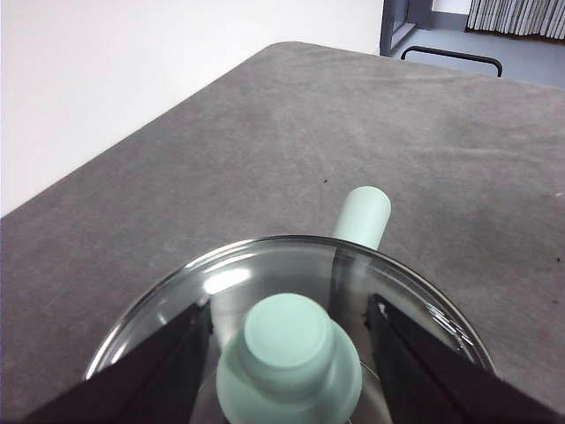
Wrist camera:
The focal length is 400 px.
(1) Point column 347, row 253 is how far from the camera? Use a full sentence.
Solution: The distance from the camera to point column 347, row 253 is 20.1 centimetres.
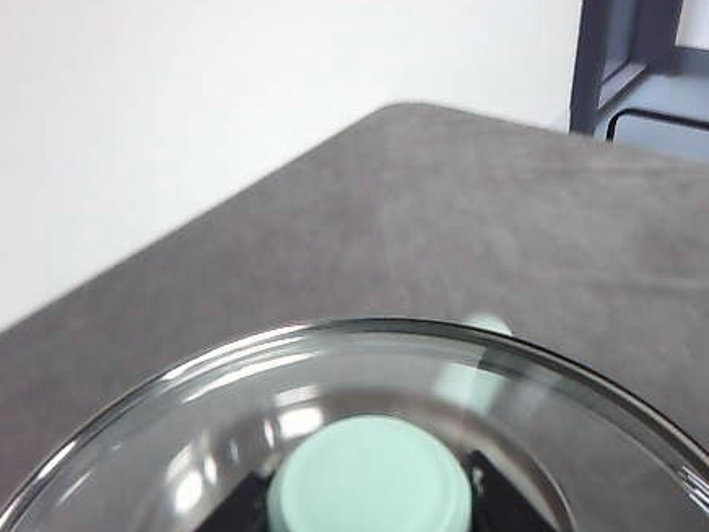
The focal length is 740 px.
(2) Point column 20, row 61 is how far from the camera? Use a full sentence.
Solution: The distance from the camera to point column 20, row 61 is 54.8 centimetres.
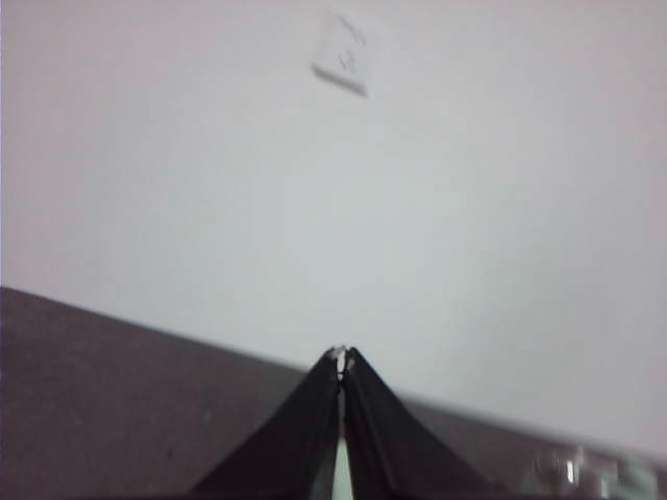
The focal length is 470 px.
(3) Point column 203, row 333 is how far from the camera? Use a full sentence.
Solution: The distance from the camera to point column 203, row 333 is 77.0 centimetres.
